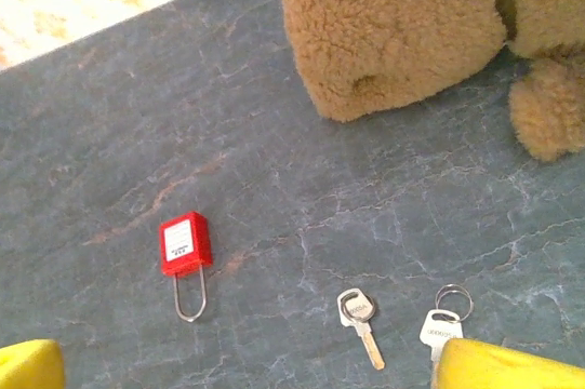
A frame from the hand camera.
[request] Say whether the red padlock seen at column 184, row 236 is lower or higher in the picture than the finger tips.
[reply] In the picture, the red padlock seen at column 184, row 236 appears higher than the finger tips.
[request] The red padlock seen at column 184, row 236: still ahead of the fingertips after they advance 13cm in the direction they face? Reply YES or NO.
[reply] YES
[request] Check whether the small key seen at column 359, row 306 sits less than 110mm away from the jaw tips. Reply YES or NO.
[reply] NO
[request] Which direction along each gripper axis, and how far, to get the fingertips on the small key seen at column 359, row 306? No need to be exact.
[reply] In the gripper's own frame, the offset from the fingertips to the small key seen at column 359, row 306 is 3in right, 4in down and 6in forward.
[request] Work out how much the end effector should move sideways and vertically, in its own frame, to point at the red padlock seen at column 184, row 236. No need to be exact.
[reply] It's 2in left and 4in down in the gripper's frame.
